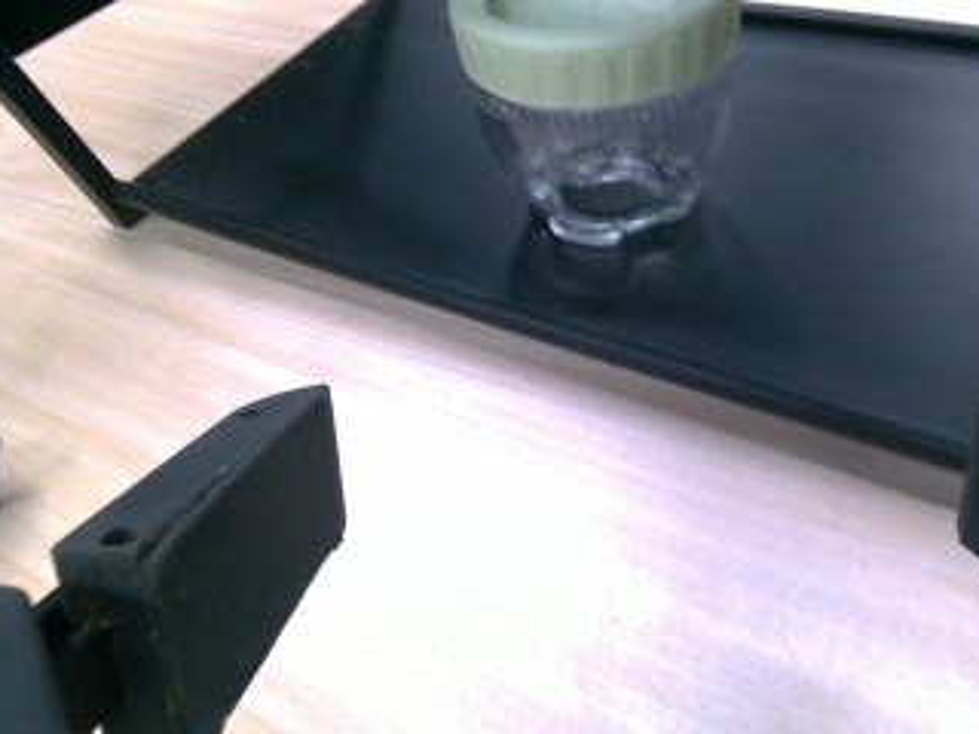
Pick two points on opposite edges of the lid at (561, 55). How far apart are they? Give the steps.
Real size ≈ 7.1 cm
Opposite edges: (460, 55), (729, 55)
Apparent size = 729 − 460 = 269 px
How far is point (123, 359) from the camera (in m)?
0.226
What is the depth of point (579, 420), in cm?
19.1
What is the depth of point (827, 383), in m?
0.178
